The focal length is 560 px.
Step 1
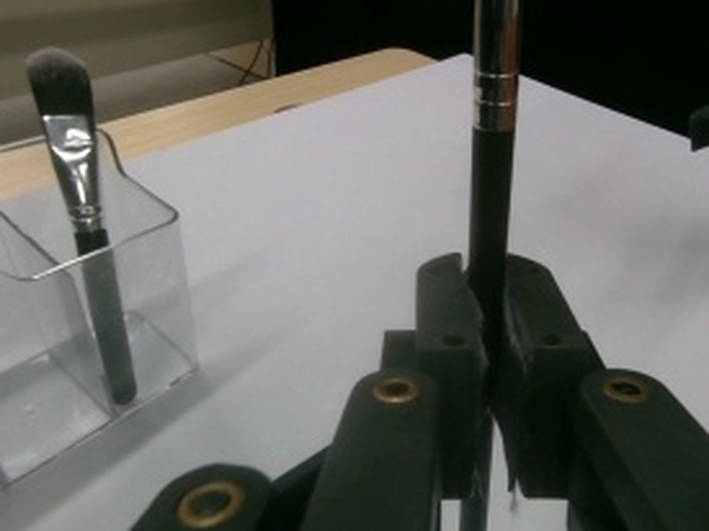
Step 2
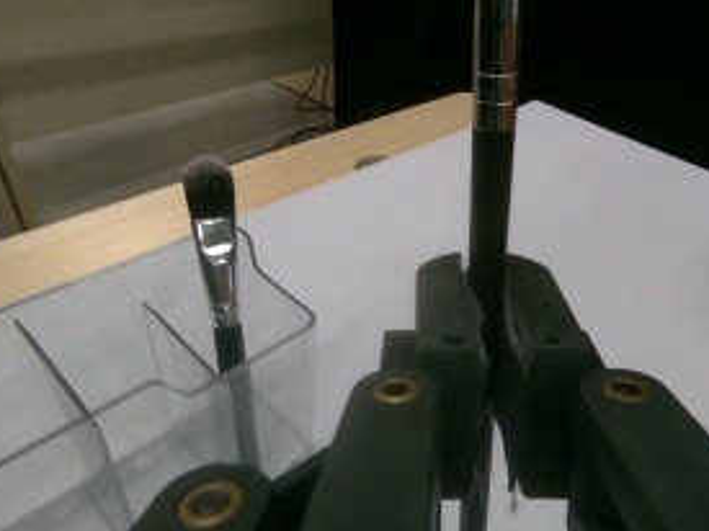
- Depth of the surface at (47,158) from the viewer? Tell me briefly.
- About 175.6 cm from the camera.
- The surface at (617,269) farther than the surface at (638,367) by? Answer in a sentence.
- My estimate is 7.8 cm.
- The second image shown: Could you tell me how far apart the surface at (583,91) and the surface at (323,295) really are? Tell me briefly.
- Roughly 96.2 cm in a straight line.
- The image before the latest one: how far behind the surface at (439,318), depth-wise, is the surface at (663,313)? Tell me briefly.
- 24.0 cm farther.
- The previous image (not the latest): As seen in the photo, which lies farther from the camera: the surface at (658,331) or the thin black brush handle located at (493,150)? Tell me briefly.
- The surface at (658,331), I'd say.
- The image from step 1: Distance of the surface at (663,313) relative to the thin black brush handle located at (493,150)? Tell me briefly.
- Looks like 29.9 cm.
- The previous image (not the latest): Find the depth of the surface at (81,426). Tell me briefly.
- Looks like 23.5 cm.
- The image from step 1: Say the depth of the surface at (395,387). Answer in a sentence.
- Its depth is about 7.2 cm.
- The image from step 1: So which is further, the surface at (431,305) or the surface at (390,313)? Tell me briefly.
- The surface at (390,313).
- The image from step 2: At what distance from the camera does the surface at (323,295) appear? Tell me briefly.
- Somewhere near 36.3 cm.
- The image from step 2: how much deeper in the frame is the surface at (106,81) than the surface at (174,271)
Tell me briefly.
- 121.4 cm farther.
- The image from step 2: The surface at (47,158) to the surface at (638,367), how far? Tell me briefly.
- Best guess: 182.3 cm.
